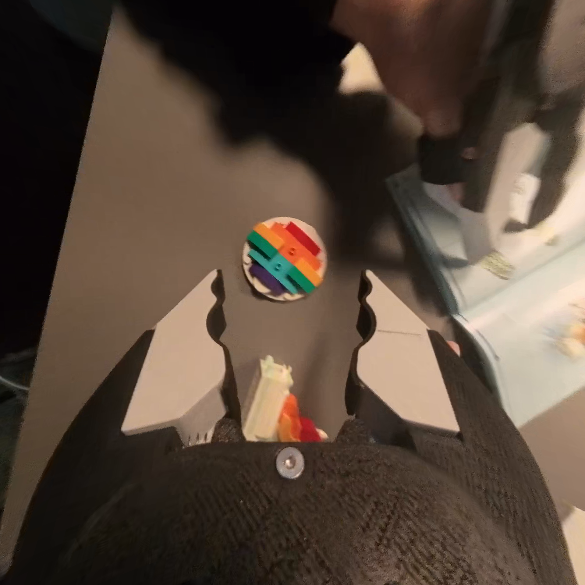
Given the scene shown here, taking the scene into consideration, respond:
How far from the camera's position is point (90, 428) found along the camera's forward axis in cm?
6.0

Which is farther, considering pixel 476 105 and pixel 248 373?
pixel 248 373

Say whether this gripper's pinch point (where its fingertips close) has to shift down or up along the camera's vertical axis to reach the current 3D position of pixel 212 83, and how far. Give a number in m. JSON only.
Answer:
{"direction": "up", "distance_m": 0.142}

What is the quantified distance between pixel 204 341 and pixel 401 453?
0.213 feet

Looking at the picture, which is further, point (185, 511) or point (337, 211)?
point (337, 211)

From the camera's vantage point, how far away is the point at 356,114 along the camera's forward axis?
19.5 cm

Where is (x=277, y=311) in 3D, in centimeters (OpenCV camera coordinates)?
(-1.2, 1.5, 19.5)

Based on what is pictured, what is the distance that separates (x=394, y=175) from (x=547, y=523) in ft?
0.689

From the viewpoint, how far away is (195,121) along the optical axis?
182 mm

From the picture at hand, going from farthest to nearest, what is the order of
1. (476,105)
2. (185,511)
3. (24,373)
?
(24,373) > (476,105) > (185,511)

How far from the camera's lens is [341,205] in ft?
0.645

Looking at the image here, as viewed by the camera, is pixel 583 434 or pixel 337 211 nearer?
pixel 337 211

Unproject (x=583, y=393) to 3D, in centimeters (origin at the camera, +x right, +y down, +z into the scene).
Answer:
(26.9, 9.3, 22.6)

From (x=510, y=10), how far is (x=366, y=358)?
0.139m

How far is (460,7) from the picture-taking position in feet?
0.357

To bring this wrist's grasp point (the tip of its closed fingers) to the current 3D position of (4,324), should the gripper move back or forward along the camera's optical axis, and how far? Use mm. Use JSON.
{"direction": "forward", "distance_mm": 78}

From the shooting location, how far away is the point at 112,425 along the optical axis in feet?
0.199

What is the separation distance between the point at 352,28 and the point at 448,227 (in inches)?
5.71

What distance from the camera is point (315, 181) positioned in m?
0.194

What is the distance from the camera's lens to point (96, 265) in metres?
0.179

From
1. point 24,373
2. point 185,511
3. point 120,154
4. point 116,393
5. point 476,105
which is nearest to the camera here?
point 185,511

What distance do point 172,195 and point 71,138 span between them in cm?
8.6

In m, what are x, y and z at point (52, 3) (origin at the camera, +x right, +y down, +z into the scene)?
(-0.213, -0.257, 0.218)

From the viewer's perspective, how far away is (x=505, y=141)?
0.369 ft

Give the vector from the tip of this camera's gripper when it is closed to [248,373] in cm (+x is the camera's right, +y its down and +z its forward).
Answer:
(-3.5, 7.7, 4.1)

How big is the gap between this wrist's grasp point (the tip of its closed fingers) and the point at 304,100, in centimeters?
14.0

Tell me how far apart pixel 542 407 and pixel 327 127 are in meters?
0.307
